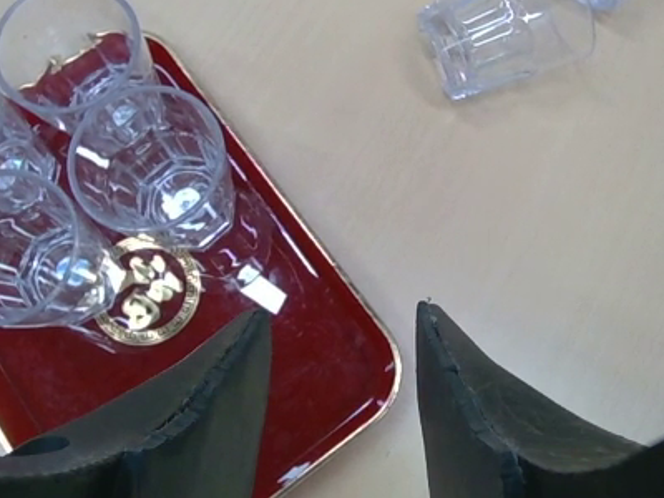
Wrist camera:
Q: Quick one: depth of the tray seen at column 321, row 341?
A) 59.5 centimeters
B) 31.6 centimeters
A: B
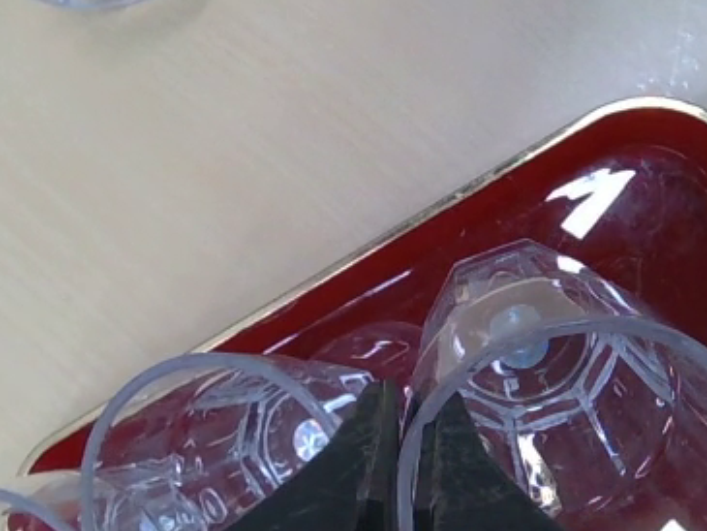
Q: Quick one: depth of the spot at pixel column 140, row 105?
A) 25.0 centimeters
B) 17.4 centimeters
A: A
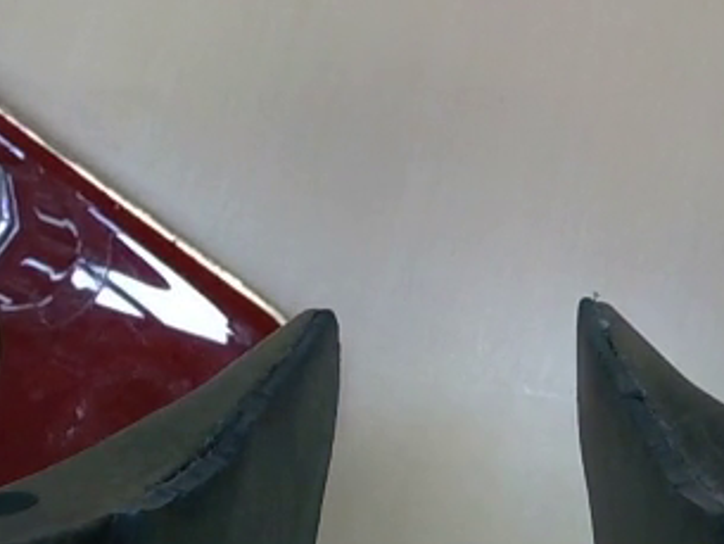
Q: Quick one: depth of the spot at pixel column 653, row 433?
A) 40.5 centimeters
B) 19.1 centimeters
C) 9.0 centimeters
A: C
